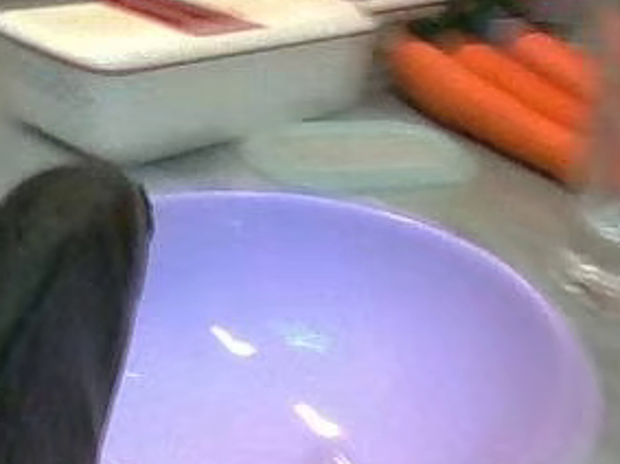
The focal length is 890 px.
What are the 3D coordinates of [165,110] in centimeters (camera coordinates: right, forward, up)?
(-7.2, 44.9, 6.1)

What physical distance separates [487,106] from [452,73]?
39 mm

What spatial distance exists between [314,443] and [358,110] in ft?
1.055

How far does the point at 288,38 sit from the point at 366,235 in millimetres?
272

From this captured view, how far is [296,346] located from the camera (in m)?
0.250

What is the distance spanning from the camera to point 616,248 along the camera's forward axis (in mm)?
343

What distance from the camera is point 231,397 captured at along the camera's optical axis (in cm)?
24.4

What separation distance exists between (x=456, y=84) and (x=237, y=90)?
0.416 feet

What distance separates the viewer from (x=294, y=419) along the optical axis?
0.788 ft

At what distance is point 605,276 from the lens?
34.8 cm

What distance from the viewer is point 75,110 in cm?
42.5

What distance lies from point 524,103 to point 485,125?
0.095ft

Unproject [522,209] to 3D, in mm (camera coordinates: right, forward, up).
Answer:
(102, 423, 11)

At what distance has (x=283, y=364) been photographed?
249 mm

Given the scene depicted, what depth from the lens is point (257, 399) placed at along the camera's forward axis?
243 mm

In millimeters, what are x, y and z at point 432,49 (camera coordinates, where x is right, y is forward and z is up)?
(76, 541, 113)

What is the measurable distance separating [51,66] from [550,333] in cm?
29.2

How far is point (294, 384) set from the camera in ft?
0.806
